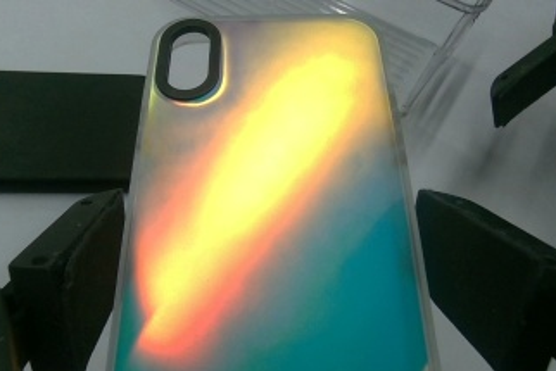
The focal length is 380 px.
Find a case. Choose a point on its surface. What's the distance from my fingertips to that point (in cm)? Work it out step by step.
Where the fingertips would meet: at (263, 228), depth: about 11.2 cm
Case: at (270, 233), depth: about 7.9 cm
Ahead = object depth - fingertip depth = 7.9 - 11.2 = -3.3 cm
Right of the fingertips: about -0.2 cm
Down from the fingertips: about -0.1 cm
Distance = sqrt(ahead^2 + right^2 + down^2) = sqrt((-3.3)^2 + (-0.2)^2 + (-0.1)^2) = 3.3 cm
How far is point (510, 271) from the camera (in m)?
0.069
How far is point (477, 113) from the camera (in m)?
0.243
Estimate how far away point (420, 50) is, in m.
0.266
